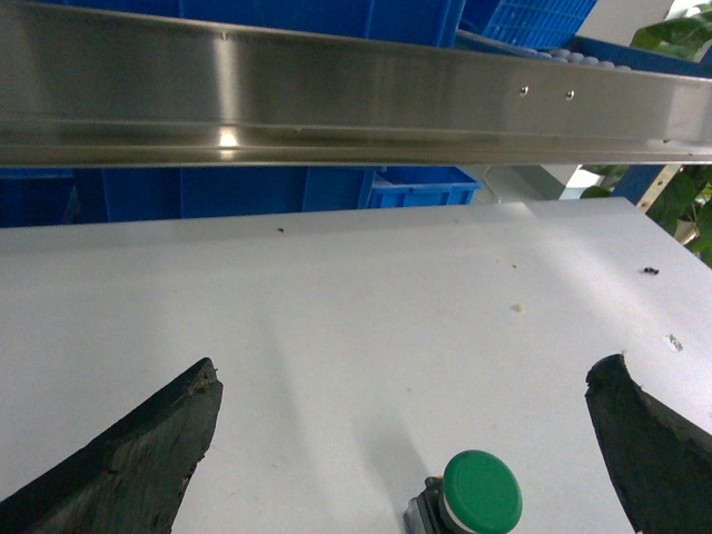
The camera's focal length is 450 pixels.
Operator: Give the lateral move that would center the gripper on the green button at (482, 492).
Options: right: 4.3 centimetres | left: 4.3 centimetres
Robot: right: 4.3 centimetres
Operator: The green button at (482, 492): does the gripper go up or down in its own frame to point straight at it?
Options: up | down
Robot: down
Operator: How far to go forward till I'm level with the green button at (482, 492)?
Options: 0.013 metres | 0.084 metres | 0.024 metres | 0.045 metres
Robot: 0.045 metres
